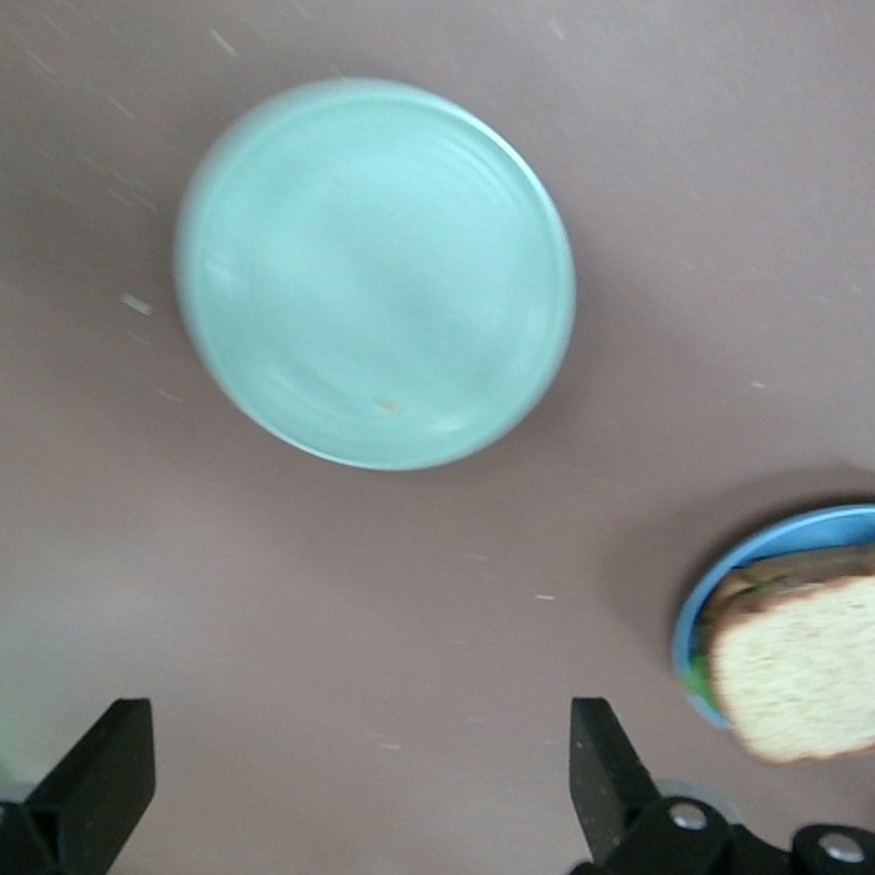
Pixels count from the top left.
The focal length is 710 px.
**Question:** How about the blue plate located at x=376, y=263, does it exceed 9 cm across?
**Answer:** Yes.

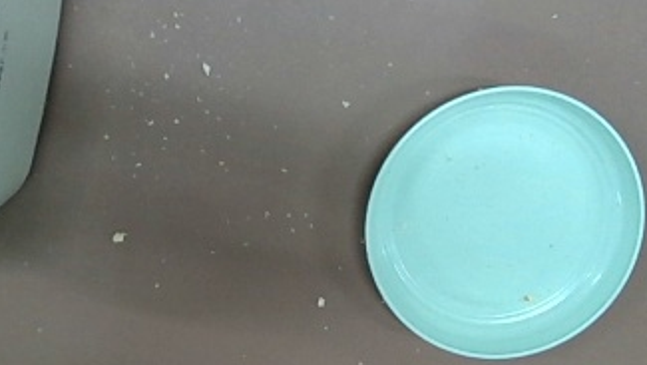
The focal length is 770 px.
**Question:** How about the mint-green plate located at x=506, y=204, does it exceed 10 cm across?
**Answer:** Yes.

